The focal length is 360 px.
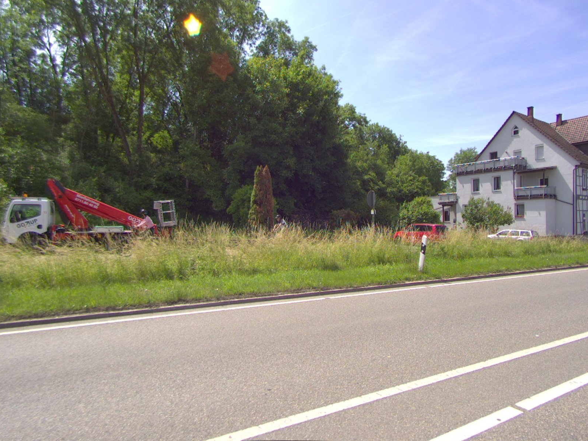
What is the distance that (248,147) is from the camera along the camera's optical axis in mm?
31875

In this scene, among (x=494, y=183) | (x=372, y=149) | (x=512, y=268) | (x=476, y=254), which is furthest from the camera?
(x=372, y=149)

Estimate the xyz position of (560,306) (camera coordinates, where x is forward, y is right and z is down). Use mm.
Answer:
(6696, 4878, 1518)

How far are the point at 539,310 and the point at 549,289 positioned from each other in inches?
93.9

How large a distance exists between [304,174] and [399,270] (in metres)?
23.8

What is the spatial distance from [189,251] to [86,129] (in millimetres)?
29227

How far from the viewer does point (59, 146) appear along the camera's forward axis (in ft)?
101

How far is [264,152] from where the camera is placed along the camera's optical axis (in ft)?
102

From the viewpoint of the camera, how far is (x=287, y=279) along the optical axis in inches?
309

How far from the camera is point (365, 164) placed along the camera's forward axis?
5980cm

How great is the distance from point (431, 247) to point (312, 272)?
7299 mm

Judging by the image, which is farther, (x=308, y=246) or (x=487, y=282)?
(x=308, y=246)

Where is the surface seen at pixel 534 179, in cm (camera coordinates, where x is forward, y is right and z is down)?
(3966, 2601, -424)

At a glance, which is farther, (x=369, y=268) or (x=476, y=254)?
(x=476, y=254)

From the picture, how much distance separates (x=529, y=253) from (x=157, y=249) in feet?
44.9

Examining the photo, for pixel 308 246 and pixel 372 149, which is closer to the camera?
pixel 308 246

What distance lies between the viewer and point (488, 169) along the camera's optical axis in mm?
41288

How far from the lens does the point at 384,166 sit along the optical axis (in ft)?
257

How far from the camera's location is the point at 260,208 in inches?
811

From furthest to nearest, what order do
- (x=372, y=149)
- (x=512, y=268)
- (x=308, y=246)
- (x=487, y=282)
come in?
(x=372, y=149)
(x=512, y=268)
(x=308, y=246)
(x=487, y=282)

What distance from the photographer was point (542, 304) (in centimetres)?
685

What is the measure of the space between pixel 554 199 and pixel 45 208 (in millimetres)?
44061

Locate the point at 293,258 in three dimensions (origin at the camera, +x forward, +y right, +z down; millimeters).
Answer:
(10082, -34, 1026)
